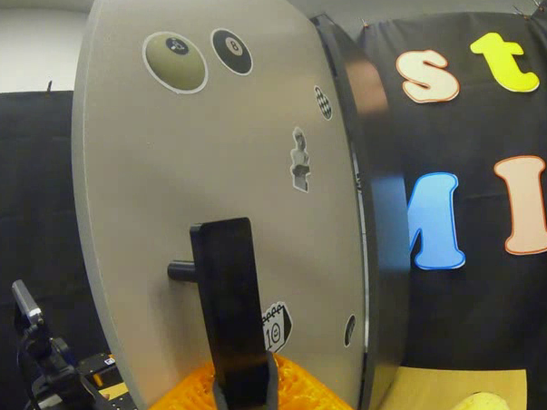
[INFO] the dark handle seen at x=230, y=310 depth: 4.1 inches
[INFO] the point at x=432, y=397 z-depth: 20.2 inches
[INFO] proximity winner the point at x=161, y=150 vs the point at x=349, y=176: the point at x=161, y=150
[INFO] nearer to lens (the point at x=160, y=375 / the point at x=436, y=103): the point at x=160, y=375
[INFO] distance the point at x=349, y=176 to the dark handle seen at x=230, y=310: 12.0 inches
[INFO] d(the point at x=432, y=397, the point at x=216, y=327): 31.2 inches
